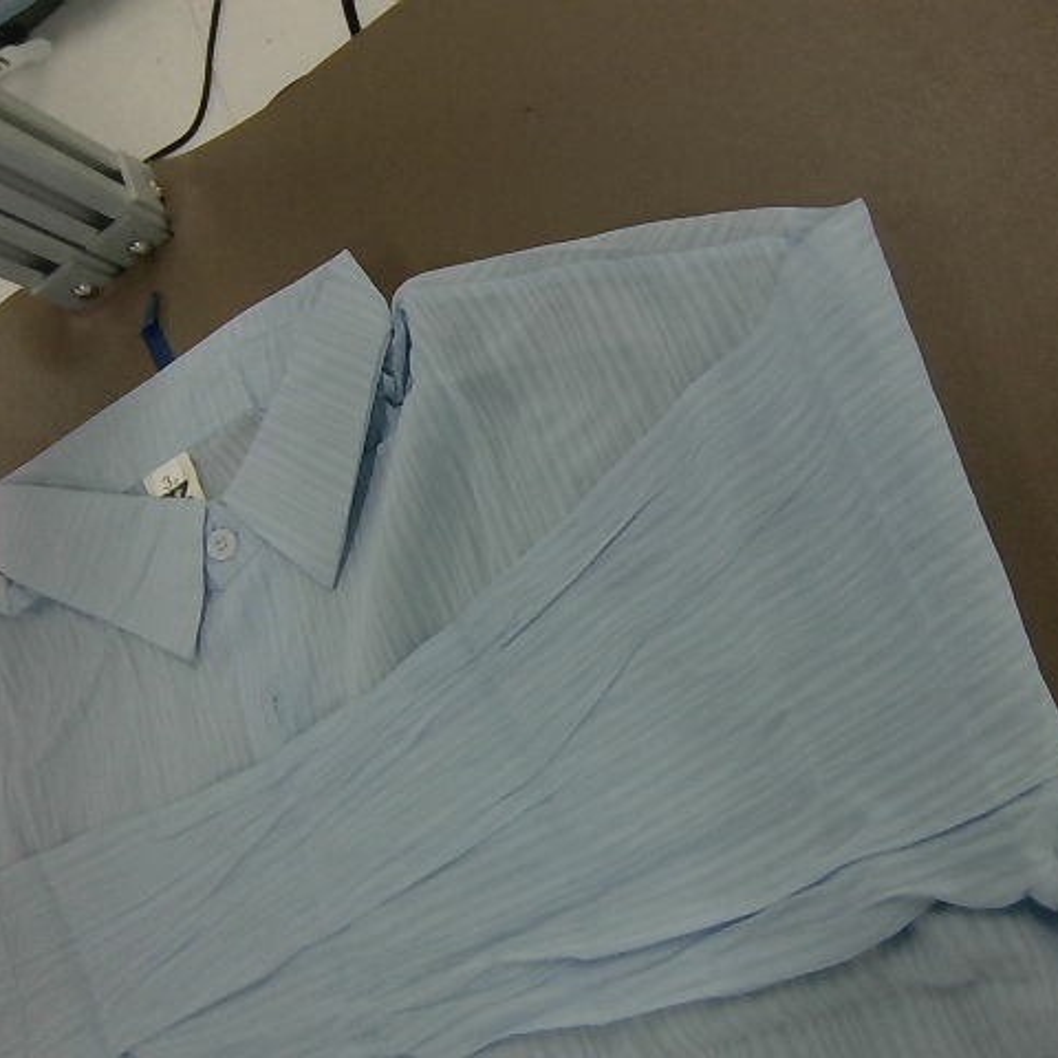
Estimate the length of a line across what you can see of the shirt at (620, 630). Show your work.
True size ≈ 25.0 cm
Edge pixels: (619, 235), (622, 1018)
Apparent size = √((622 − 619)² + (1018 − 235)²) = 783 px
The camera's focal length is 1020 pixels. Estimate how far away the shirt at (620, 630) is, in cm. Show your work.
Depth = focal length × true size / apparent size = 1020 × 25.0 / 783 = 32.6 cm
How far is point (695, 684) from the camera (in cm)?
31.6
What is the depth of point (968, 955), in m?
0.28
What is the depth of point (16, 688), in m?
0.43
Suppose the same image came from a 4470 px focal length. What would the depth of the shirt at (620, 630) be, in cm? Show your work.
Depth = focal length × true size / apparent size = 4470 × 25.0 / 783 = 142.7 cm
